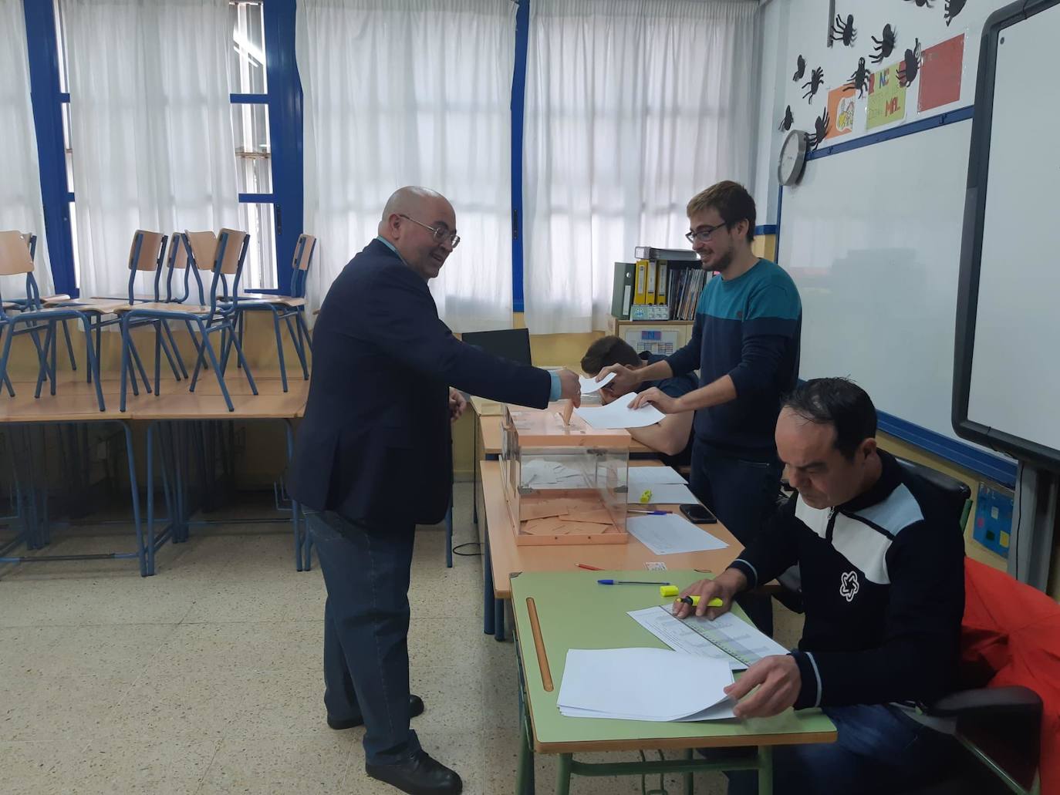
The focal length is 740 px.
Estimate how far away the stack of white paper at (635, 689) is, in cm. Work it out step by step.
Opposite edges: (560, 681), (733, 681)
True span across the line of sight ≈ 26.8 cm
Span in pixels = 733 - 560 = 173 px
Distance = focal length · true span / span in pixels = 740 · 26.8 / 173 = 114.6 cm
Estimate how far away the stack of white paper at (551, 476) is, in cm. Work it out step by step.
Opposite edges: (520, 477), (588, 476)
True span across the line of sight ≈ 18.2 cm
Span in pixels = √((588 - 520)² + (477 - 476)²) = 68 px
Distance = focal length · true span / span in pixels = 740 · 18.2 / 68 = 198.1 cm
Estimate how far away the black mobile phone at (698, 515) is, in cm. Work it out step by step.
Opposite edges: (680, 505), (716, 522)
True span across the line of sight ≈ 10.8 cm
Span in pixels = √((716 - 680)² + (522 - 505)²) = 40 px
Distance = focal length · true span / span in pixels = 740 · 10.8 / 40 = 199.8 cm
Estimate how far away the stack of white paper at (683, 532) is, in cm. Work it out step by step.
Opposite edges: (627, 519), (728, 545)
True span across the line of sight ≈ 26.2 cm
Span in pixels = √((728 - 627)² + (545 - 519)²) = 104 px
Distance = focal length · true span / span in pixels = 740 · 26.2 / 104 = 186.4 cm
